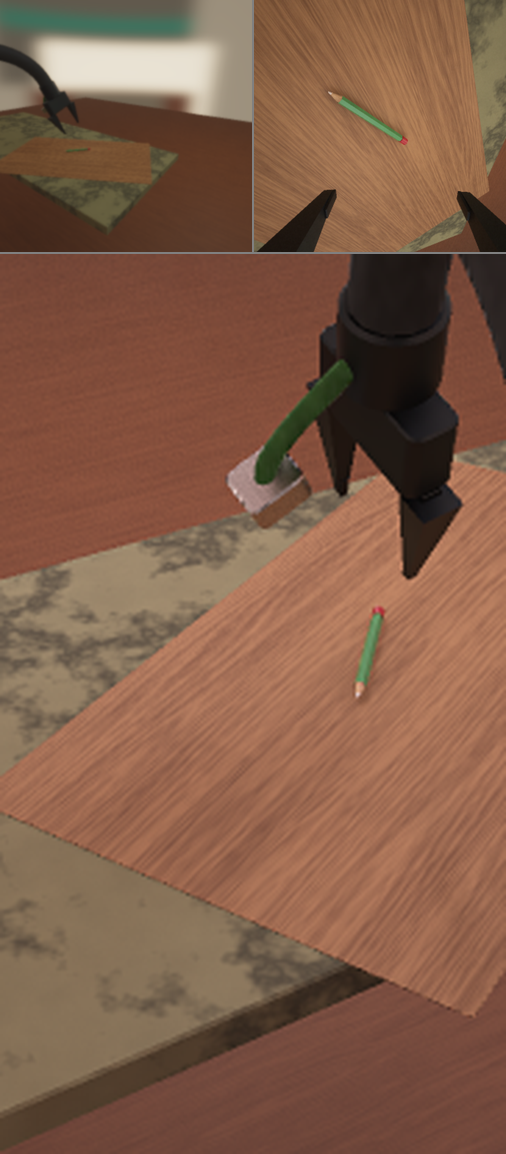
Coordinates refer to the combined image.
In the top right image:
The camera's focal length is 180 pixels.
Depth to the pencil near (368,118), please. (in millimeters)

About 204mm.

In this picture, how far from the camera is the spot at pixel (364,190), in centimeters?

About 27.6cm.

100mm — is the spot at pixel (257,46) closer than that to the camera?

No.

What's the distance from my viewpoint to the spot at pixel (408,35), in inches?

About 7.1in.

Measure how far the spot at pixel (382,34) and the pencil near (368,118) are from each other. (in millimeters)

About 86mm.

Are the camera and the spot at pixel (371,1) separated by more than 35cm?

No.

